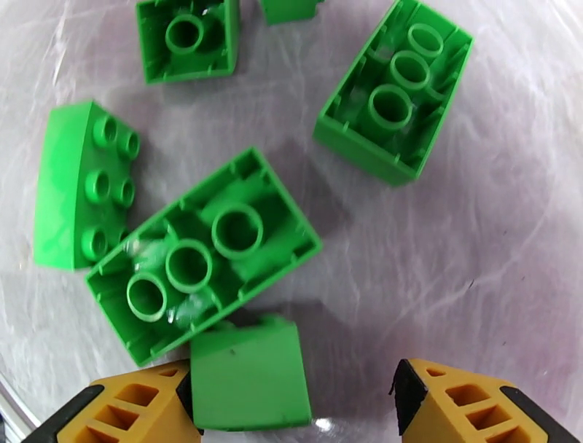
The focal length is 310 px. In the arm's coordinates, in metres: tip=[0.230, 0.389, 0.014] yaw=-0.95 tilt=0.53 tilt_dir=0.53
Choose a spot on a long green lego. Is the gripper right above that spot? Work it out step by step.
Long green lego: at (200, 256)
Spot straight below the gripper: (305, 376)
Gap right in the image ≈ -0.030 m
Gap up in the image ≈ 0.040 m
Image right, in the arm's axes = (cos(yaw), sin(yaw)) = (cos(-0.95), sin(-0.95)) = (0.582, -0.813)
Image up, in the arm's axes = (-sin(yaw), cos(yaw)) = (0.813, 0.582)
Move = gap right × image right + gap up × image up = -0.030 × (0.582, -0.813) + 0.040 × (0.813, 0.582) = (0.015, 0.048) m
New position = tip + move = (0.230, 0.389) + (0.015, 0.048) = (0.245, 0.437) m
Distance to move = √(0.015² + 0.048²) = 0.050 m
Lined up (within 0.02 m)? 0.050 ≥ 0.02, so no
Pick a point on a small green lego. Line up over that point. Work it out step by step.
Small green lego: at (248, 376)
Spot straight below the gripper: (305, 376)
Gap right in the image ≈ -0.016 m
Gap up in the image ≈ 0.008 m
Image right, in the arm's axes = (cos(yaw), sin(yaw)) = (cos(-0.95), sin(-0.95)) = (0.582, -0.813)
Image up, in the arm's axes = (-sin(yaw), cos(yaw)) = (0.813, 0.582)
Move = gap right × image right + gap up × image up = -0.016 × (0.582, -0.813) + 0.008 × (0.813, 0.582) = (-0.003, 0.018) m
New position = tip + move = (0.230, 0.389) + (-0.003, 0.018) = (0.227, 0.407) m
Distance to move = √((-0.003)² + 0.018²) = 0.018 m
Already lined up (within 0.02 m)? 0.018 < 0.02, so yes
